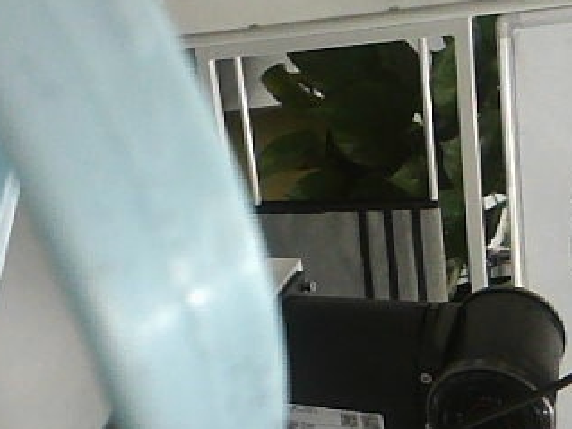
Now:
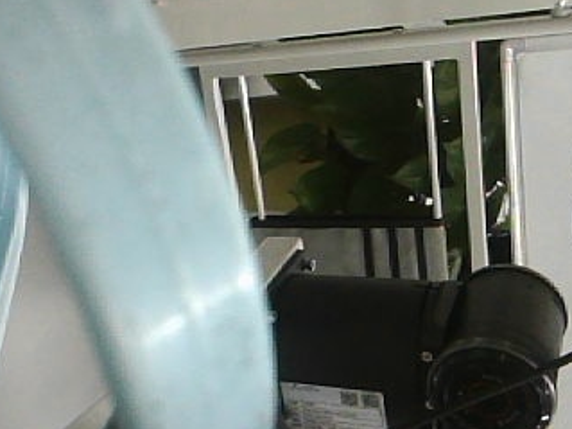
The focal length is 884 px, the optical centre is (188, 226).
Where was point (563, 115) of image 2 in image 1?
[561, 97]
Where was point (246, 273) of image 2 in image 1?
moved
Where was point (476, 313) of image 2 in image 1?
moved
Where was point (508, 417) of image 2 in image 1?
moved
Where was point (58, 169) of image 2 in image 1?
moved
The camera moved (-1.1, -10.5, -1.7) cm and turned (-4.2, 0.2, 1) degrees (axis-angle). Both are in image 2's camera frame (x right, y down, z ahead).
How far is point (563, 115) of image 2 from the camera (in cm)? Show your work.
In image 1: (561, 97)
Lens distortion: small
With the camera's turn undone = (561, 97) rotated by (4.2, -0.2, -1) degrees = (560, 24)
Disparity in y = 24 - 115 = -91 px
Pixels from centre = 24 - 226 = -202 px
Depth = (focal length * move down - pixels from centre * move ahead) / disparity = (884 * (-10.5) - (-202) * (-1.7)) / (-91) = (-9282 - 343.4) / (-91) = -9625.4 / (-91) = 105.8 cm
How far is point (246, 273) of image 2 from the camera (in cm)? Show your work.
In image 1: it moved, so can't triangulate
Estimated depth ~ 7.9 cm
